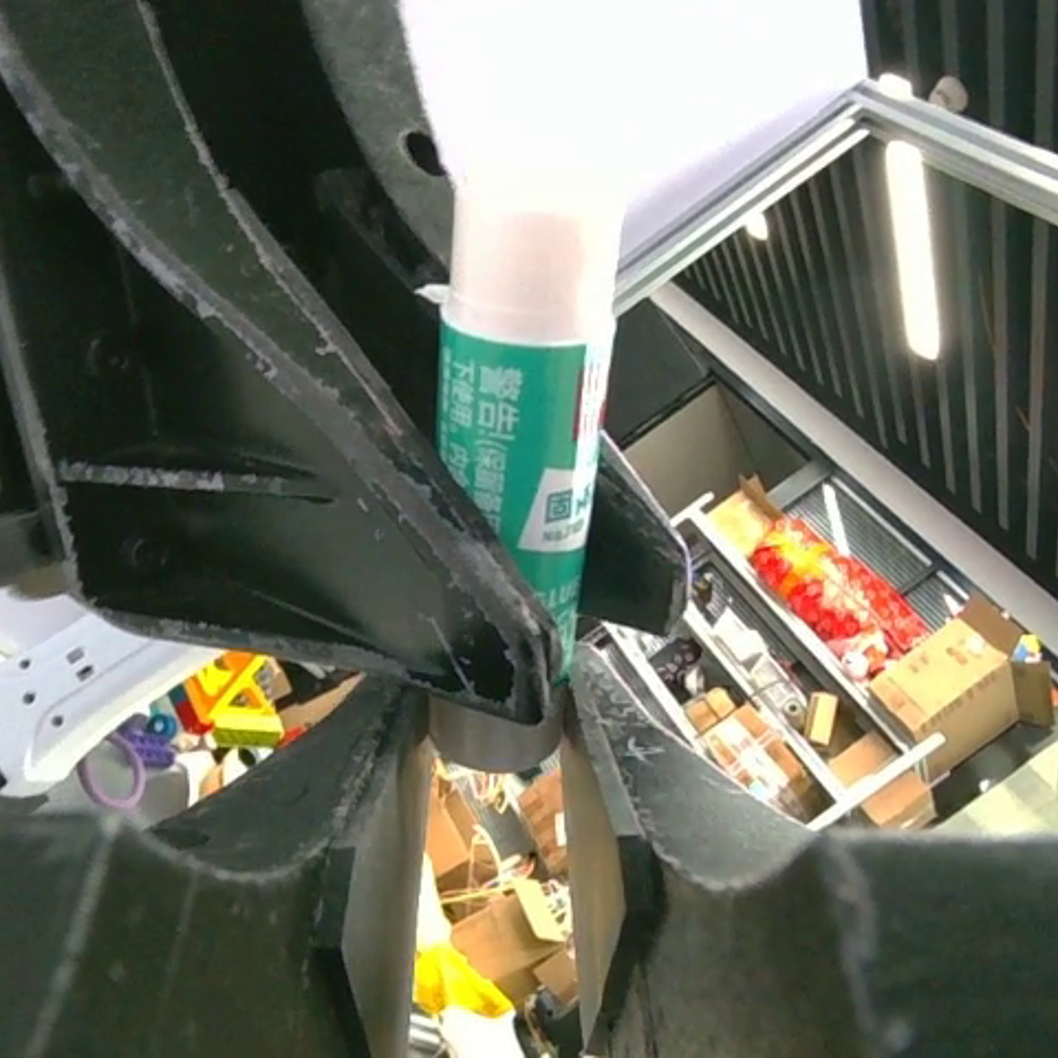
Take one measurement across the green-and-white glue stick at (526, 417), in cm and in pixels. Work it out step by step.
Actual size ~ 1.8 cm
Edges: (439, 408), (597, 426)
Size in the image = sqrt((597 - 439)**2 + (426 - 408)**2) = 159 px
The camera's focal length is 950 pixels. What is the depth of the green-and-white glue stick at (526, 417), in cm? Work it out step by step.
Depth = focal length * actual size / size in the image = 950 * 1.8 / 159 = 10.8 cm
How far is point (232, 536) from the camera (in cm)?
13.9
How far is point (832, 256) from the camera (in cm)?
398.0
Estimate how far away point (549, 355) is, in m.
0.10
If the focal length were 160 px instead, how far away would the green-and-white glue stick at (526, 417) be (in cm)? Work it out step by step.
Depth = focal length * actual size / size in the image = 160 * 1.8 / 159 = 1.8 cm
